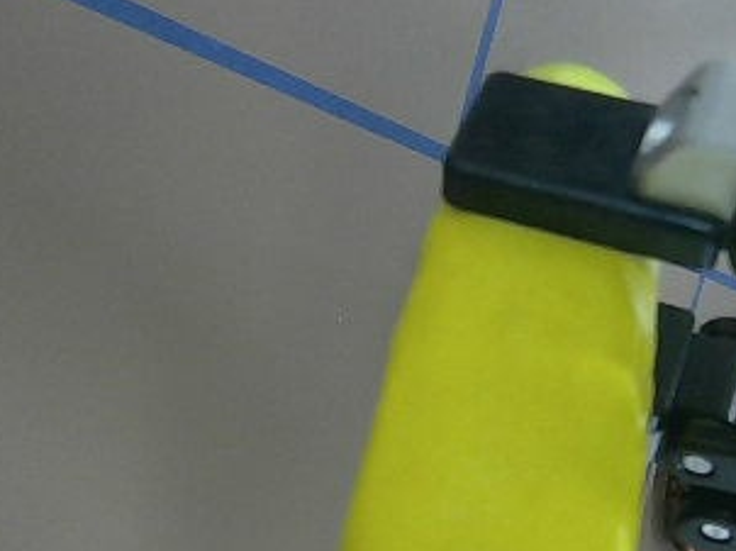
Could you check if the surface at (439, 120) is closer to the camera than 2000 millimetres?
a. No b. Yes
b
please estimate depth for the surface at (159, 206)
a. 1040 millimetres b. 517 millimetres
b
From this vantage point, how far off is the surface at (196, 8)?
a. 979 millimetres b. 512 millimetres
b
Could you work out the distance between the surface at (276, 310) and the surface at (196, 8)?
a. 160 millimetres b. 61 millimetres c. 260 millimetres d. 98 millimetres
a
What's the z-distance of the surface at (242, 169) from the camera?
a. 552 millimetres b. 350 millimetres
a
Is it more than 200 millimetres from the camera to the surface at (525, 435)?
a. Yes b. No
b
ok so the surface at (25, 279) and the surface at (276, 310), which one is further away from the camera in this shot
a. the surface at (25, 279) b. the surface at (276, 310)
b
